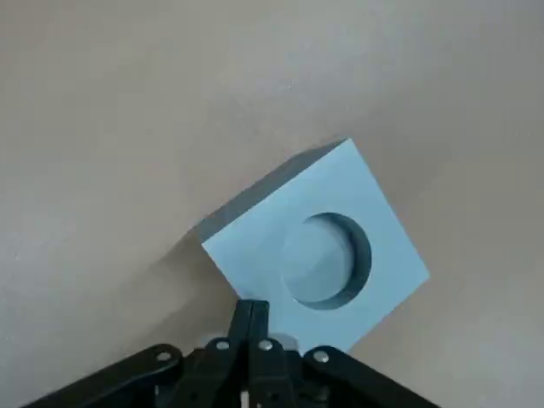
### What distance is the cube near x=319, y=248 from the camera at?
0.181m.

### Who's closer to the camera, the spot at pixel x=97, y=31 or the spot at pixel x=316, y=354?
The spot at pixel x=316, y=354.

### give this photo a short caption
pale blue block near a black gripper

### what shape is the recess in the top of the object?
round

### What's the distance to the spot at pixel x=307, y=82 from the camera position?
0.244m.

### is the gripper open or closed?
the gripper looks closed, with its two black fingers together.

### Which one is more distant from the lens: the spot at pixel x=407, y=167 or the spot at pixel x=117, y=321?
The spot at pixel x=407, y=167.

